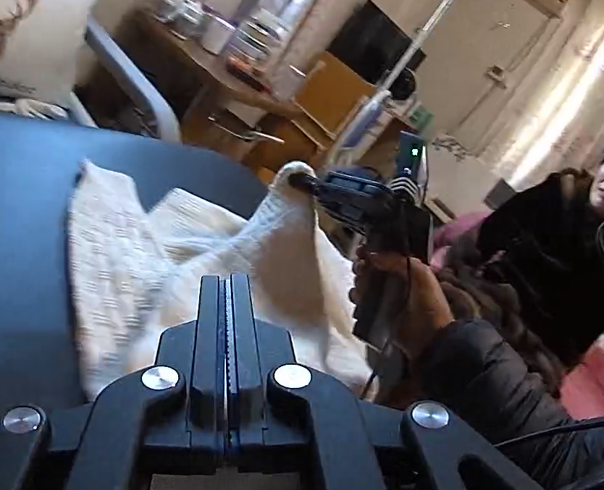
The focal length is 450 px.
Measure how far the spot at pixel [132, 56] and the spot at pixel [564, 68] are from each other.
[A] 0.33 m
[B] 0.66 m
[C] 1.31 m
[D] 2.61 m
=> D
Need depth of the spot at pixel [149, 101] from the camera.
[A] 0.83 m
[B] 0.40 m
=> A
Along the viewing direction, how far away is the spot at pixel [586, 149]?
[A] 0.69 m
[B] 2.35 m
[C] 1.27 m
=> B
How far are the spot at pixel [149, 101] and the spot at pixel [479, 286] from each other?
[A] 0.92 m
[B] 1.78 m
[C] 0.47 m
=> A
Quick one: depth of the spot at pixel [132, 56]?
[A] 0.96 m
[B] 1.38 m
=> B
What distance is there between the spot at pixel [310, 43] and the spot at pixel [191, 31]?
[A] 1.46 m
[B] 2.29 m
[C] 0.60 m
[D] 0.94 m
=> C
Distance of the spot at pixel [310, 43] from camera < 2 m?
[A] No
[B] Yes
=> B
How far back from the lens is the spot at pixel [479, 286]?
[A] 1.11 m
[B] 0.73 m
=> A
